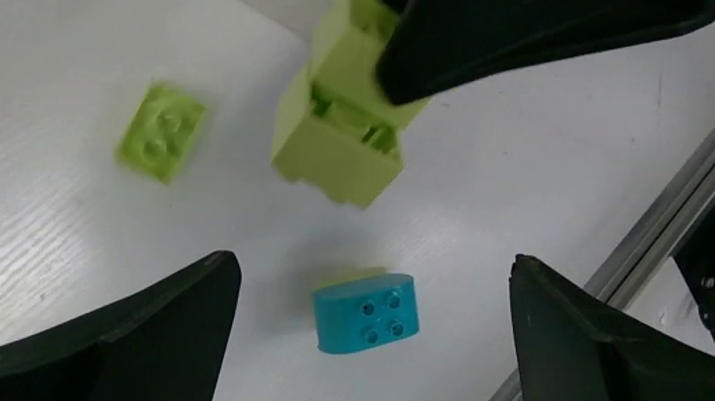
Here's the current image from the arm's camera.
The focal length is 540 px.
Question: If this photo were mirrored horizontally, would the cyan brick near 366,313 appear to the right or left of the loose green brick near 161,133?
Answer: left

Question: For a person facing the camera, which one is on their right, the cyan brick near 366,313 or the loose green brick near 161,133?
Answer: the loose green brick

